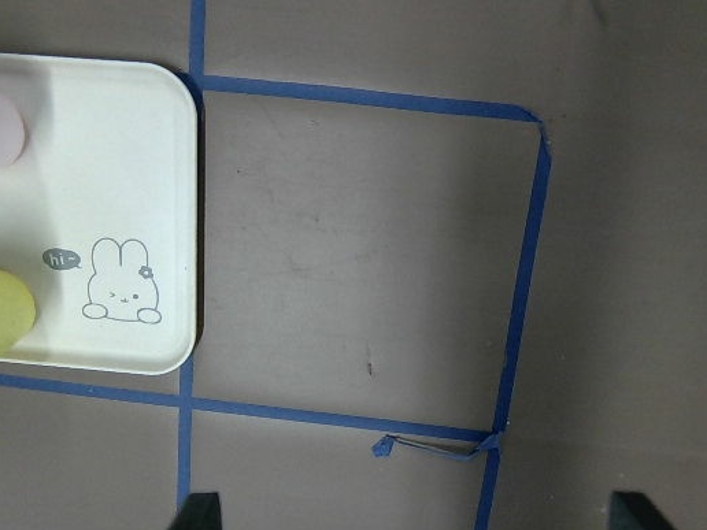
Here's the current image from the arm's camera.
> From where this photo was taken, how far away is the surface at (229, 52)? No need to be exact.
42 cm
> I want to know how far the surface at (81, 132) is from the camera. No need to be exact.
44 cm
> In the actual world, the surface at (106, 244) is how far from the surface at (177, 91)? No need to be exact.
12 cm
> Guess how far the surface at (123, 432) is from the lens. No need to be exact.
50 cm
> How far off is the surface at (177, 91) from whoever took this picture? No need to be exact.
43 cm
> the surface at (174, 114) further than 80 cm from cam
No
